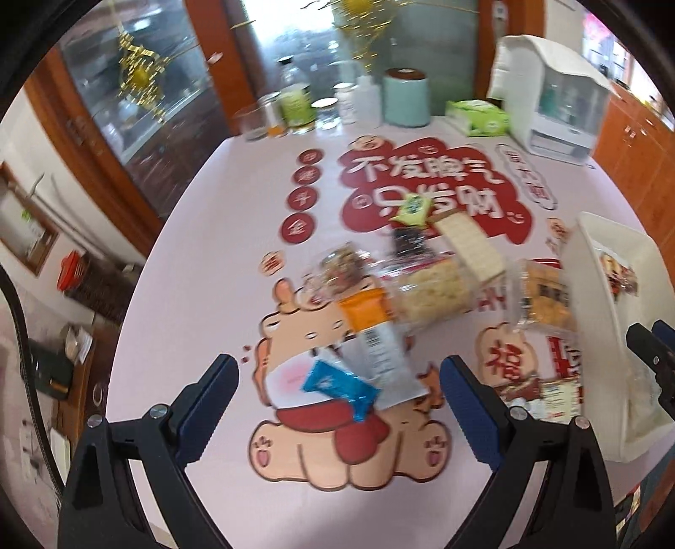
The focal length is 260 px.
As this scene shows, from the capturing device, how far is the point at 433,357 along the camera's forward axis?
24.1 centimetres

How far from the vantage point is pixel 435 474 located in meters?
0.181

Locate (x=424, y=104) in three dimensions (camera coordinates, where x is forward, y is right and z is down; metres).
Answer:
(0.433, 0.190, -0.388)

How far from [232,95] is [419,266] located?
60.3cm

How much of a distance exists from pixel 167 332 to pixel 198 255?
12.8cm

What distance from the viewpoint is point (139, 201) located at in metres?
0.802

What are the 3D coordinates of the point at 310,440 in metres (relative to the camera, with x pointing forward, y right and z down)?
(0.216, -0.024, 0.147)

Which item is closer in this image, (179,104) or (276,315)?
(276,315)

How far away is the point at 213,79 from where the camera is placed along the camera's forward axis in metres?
0.428

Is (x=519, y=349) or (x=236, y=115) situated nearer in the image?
(x=519, y=349)

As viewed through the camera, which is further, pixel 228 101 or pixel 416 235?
pixel 228 101

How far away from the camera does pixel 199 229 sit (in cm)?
39.6

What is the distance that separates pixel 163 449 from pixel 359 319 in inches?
8.72

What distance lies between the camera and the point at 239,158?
0.503 metres

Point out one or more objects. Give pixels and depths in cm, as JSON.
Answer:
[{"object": "pink printed table", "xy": [203, 270], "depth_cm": 34.5}, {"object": "green packet", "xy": [410, 210], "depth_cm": 32.5}, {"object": "cracker pack", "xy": [473, 249], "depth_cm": 28.5}, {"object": "blue packet", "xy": [337, 387], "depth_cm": 22.5}, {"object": "orange-and-white packet", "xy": [370, 347], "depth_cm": 23.9}]

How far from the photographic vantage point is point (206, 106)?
1375 millimetres

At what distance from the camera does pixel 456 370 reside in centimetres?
9.2

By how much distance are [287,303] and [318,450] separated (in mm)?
165
